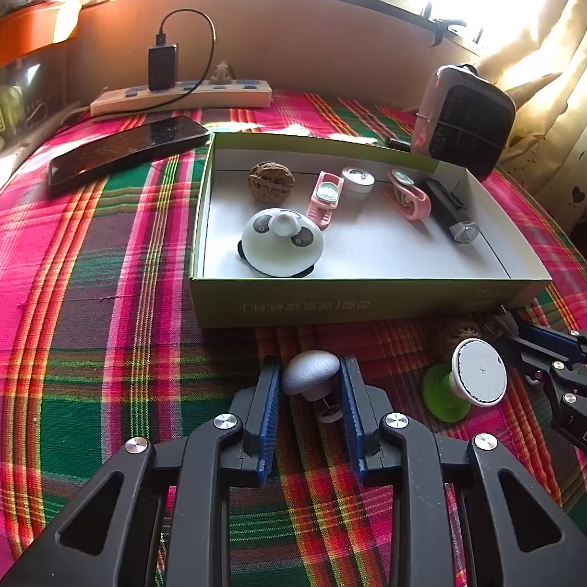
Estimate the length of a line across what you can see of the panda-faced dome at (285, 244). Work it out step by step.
Physical size ≈ 4.5 cm
Endpoints: (244, 228), (319, 259)
Apparent size = √((319 − 244)² + (259 − 228)²) = 81 px
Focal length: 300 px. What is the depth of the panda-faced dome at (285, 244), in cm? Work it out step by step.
Depth = focal length × physical size / apparent size = 300 × 4.5 / 81 = 16.7 cm
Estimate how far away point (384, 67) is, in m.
0.437
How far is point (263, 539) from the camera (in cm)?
8.3
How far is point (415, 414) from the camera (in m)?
0.128
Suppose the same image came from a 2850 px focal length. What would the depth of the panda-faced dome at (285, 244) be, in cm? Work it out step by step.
Depth = focal length × physical size / apparent size = 2850 × 4.5 / 81 = 158.3 cm
